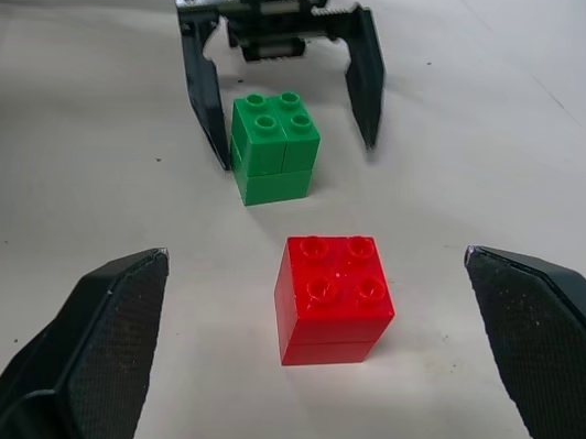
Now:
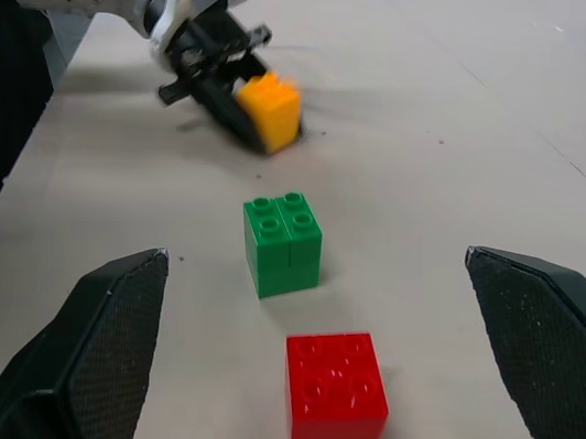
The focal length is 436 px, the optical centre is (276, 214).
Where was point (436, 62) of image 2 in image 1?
out of view
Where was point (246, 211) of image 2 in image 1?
[237, 108]
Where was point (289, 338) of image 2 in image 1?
[290, 237]
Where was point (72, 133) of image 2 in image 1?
[21, 14]
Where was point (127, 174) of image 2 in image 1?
[91, 65]
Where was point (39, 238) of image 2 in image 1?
out of view
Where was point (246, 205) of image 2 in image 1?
[237, 101]
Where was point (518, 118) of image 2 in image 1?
[505, 47]
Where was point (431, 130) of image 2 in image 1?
[420, 50]
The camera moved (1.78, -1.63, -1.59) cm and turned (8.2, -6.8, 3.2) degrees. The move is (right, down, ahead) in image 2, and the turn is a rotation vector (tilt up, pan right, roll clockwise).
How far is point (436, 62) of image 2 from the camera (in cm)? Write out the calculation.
Match in image 1: out of view, so can't triangulate
Estimated depth ≈ 40.9 cm
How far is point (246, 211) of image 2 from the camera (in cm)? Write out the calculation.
Match in image 1: (237, 108)
Lens distortion: small
Without the rotation = (237, 108) rotated by (-8.2, 6.8, -3.2) degrees = (285, 173)
Shift in x = 285 - 246 = 39 px
Pixels from centre = 285 - 276 = 9 px
Depth = (focal length × move right - pixels from centre × move ahead) / shift = (436 × 1.78 - 9 × (-1.59)) / 39 = (776.08 - (-14.31)) / 39 = 790.39 / 39 = 20.3 cm
